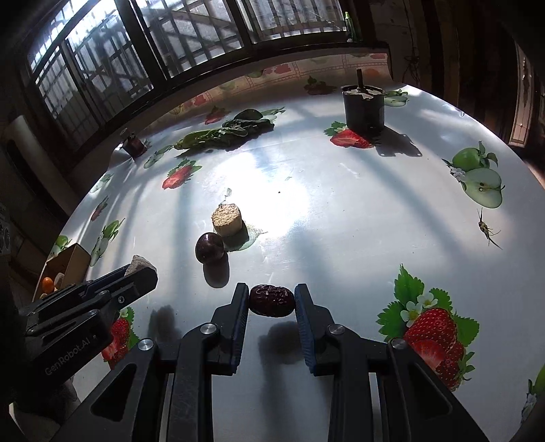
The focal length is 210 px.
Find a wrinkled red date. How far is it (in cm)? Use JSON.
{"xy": [271, 300], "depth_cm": 10.8}
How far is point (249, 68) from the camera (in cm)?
82.3
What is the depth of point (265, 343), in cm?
12.0
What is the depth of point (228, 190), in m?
0.230
